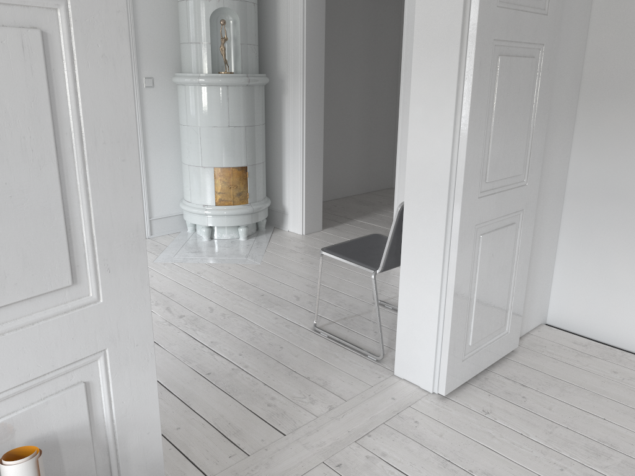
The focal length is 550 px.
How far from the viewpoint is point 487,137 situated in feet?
7.15

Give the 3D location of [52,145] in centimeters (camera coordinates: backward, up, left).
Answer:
(-104, 17, 50)

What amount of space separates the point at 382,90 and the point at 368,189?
116 centimetres

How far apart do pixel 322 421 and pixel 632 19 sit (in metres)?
2.33

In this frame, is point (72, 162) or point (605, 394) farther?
point (605, 394)

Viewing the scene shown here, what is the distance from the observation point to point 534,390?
249 cm

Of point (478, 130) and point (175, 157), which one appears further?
point (175, 157)

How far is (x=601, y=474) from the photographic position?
1.96 metres

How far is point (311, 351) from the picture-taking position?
2.80m

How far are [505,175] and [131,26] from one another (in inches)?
125

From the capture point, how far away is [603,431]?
221cm

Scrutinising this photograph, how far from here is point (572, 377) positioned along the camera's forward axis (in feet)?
8.50

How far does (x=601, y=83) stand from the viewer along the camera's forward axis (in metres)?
2.75

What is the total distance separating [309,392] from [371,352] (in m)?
0.48

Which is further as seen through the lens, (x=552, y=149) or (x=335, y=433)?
(x=552, y=149)

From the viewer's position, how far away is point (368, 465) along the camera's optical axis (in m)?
2.00

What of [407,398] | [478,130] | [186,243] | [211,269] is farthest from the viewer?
[186,243]

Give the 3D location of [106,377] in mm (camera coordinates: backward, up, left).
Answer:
(-1232, -316, 473)

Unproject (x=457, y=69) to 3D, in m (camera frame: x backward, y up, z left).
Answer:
(-2.05, 0.62, -0.52)

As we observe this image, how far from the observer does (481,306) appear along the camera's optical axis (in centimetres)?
244

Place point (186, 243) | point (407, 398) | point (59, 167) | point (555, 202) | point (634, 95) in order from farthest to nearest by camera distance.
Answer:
point (186, 243)
point (555, 202)
point (634, 95)
point (407, 398)
point (59, 167)

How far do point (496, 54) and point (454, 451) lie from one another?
1515mm

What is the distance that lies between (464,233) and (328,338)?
42.1 inches
